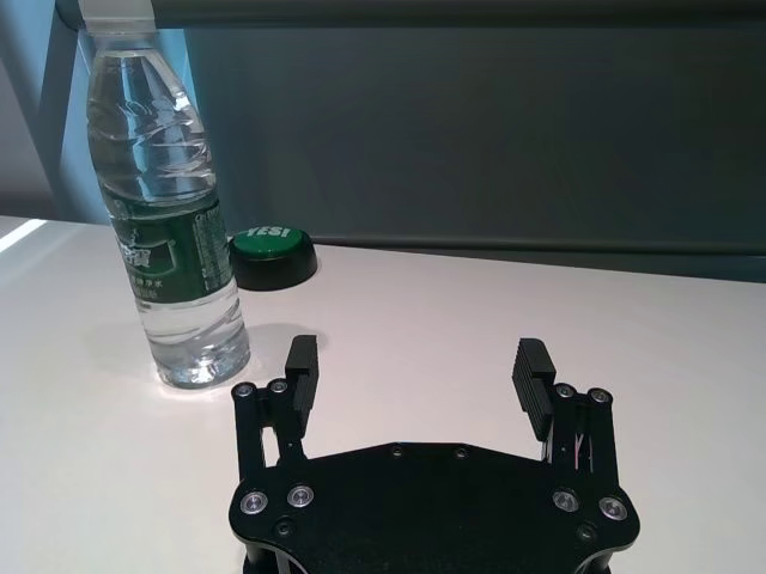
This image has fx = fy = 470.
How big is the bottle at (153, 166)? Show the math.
Physical size ~ 20.4 cm
Opposite edges: (116, 34), (215, 382)
Size in pixels = sqrt((215 - 116)**2 + (382 - 34)**2) = 362 px
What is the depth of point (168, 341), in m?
0.29
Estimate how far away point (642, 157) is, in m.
0.90
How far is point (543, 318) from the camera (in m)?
0.39
